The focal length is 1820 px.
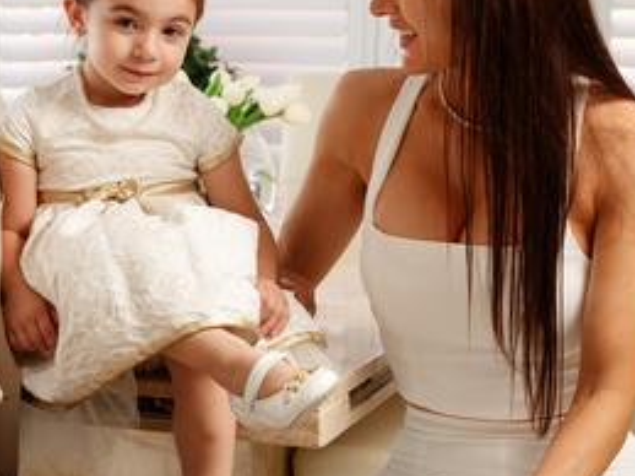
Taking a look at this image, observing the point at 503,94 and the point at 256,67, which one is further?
the point at 256,67

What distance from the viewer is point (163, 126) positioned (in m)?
2.44

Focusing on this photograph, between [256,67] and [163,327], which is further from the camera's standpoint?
[256,67]

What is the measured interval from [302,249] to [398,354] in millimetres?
314

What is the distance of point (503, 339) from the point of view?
204 centimetres

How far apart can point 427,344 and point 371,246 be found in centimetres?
14

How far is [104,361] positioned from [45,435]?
11.6 inches

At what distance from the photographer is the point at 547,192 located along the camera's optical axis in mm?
2047

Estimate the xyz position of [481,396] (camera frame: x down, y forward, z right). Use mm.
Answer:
(178, 2067, 184)

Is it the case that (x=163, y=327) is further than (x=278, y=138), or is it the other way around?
(x=278, y=138)

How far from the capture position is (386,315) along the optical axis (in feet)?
6.99

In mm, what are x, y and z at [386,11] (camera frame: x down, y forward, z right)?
(-266, 2150, 80)

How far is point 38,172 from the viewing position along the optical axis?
2389mm

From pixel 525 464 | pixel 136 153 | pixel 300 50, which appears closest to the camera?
pixel 525 464

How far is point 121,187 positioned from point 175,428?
0.38m

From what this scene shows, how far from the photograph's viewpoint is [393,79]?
229cm

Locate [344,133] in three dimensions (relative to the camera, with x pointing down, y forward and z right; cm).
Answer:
(-13, 229, 3)

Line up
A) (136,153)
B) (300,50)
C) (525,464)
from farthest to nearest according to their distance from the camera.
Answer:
(300,50)
(136,153)
(525,464)

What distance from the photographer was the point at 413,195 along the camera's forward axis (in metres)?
2.14

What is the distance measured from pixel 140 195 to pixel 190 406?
365 mm

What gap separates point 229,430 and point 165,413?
15cm

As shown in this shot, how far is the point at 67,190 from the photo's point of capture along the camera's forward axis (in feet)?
7.73

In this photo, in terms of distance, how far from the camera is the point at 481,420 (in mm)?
2070
